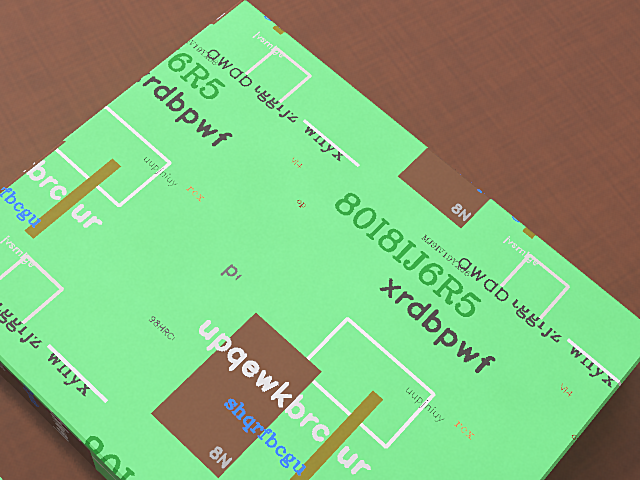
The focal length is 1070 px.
The z-distance from the camera to the spot at pixel x=269, y=223 is 28.5 cm.
In the real scene, the spot at pixel x=25, y=301 and the spot at pixel x=509, y=239 are separated by 12.8 cm, point to point.
Measured from the camera, the spot at pixel x=16, y=249 is 27.4 cm away.
From the viewpoint of this photo, the spot at pixel x=411, y=264 is 28.4 cm away.
Looking through the camera, the spot at pixel x=607, y=369 is about 27.7 cm away.
The camera sees the spot at pixel x=65, y=347 at a depth of 26.4 cm.
